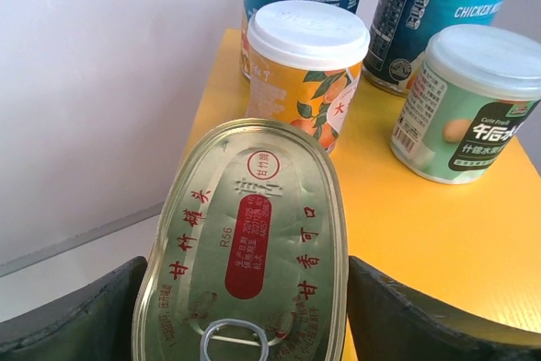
The off-center distance of the gripped tin at (239, 324) from the gripper centerline is 0.001 metres to the left.
In the pointing direction, the distance still to close between the jaws and the short can at (308, 45) is 0.098 metres.
The left/right displacement of the small can at (474, 92) relative to the tool tip is 0.118 metres to the right.
